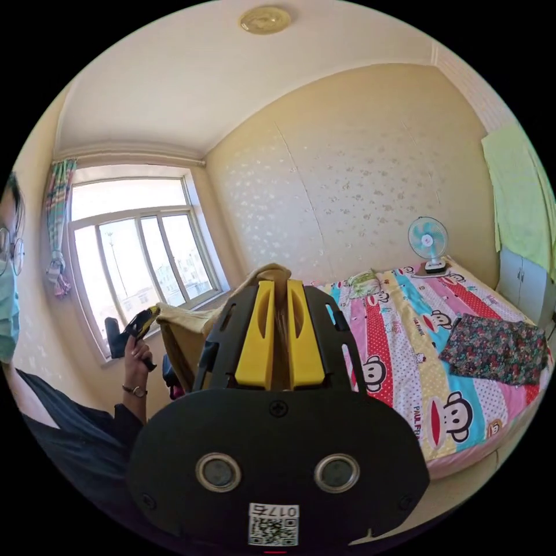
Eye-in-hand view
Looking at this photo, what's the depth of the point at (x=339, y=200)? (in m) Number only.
1.62

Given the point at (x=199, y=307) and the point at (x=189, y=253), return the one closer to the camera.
point at (x=199, y=307)

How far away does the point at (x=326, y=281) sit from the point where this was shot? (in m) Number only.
2.01

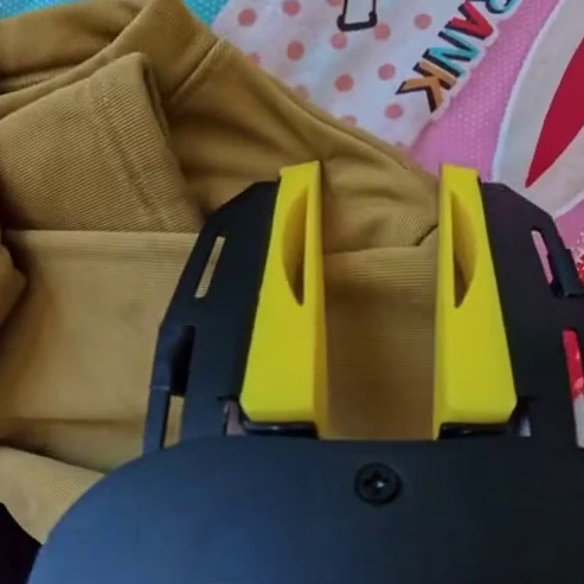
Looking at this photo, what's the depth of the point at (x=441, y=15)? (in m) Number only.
0.14

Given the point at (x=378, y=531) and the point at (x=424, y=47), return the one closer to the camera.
point at (x=378, y=531)

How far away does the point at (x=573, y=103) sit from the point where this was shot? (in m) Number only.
0.15

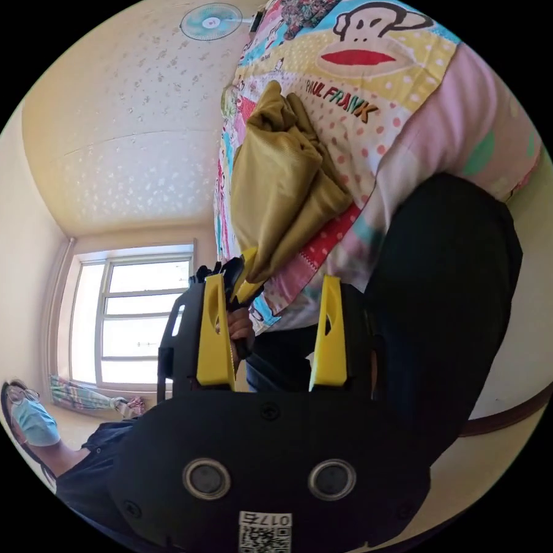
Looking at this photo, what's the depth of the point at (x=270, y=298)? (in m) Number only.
0.40

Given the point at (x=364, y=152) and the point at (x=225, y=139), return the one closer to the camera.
point at (x=364, y=152)

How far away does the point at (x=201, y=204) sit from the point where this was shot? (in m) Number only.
2.07

